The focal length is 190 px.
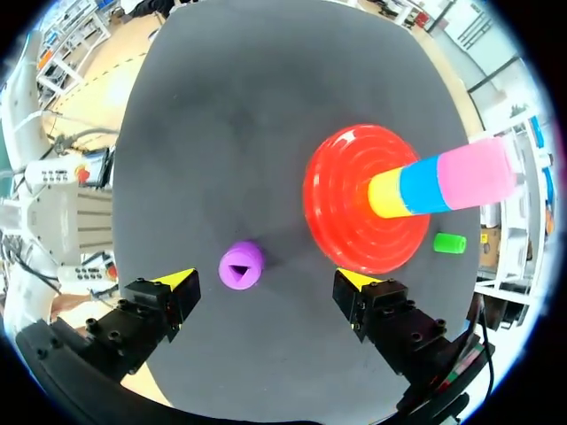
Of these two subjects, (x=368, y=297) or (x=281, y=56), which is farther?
(x=281, y=56)

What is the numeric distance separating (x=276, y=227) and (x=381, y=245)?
109 millimetres

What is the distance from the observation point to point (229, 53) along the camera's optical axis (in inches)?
7.81

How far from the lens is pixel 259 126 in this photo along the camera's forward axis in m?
0.191

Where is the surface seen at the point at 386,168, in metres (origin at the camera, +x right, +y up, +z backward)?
(0.120, 0.041, -0.170)

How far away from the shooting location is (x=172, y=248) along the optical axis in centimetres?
17.8

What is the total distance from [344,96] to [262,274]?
23.6cm

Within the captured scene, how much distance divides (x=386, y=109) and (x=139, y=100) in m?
0.356

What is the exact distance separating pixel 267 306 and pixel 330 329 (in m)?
0.081

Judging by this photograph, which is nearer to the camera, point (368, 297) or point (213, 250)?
point (368, 297)

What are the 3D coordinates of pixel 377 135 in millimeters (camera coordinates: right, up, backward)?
(116, 79, -174)

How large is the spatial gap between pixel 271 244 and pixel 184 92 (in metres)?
0.219

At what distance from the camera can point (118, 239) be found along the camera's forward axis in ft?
0.578

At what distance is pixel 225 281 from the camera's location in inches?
5.04

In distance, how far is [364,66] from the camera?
0.205m

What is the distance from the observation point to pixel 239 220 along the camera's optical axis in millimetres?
183

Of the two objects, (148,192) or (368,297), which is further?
(148,192)

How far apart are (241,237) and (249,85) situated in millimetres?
181

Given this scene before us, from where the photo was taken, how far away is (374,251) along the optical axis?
0.533 feet

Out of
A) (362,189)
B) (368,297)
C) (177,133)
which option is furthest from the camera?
(177,133)

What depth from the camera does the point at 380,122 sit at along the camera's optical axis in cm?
19.8

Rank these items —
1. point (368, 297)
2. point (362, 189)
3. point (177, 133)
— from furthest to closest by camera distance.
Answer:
point (177, 133), point (362, 189), point (368, 297)

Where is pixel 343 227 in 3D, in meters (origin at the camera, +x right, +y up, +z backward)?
(0.064, -0.018, -0.164)
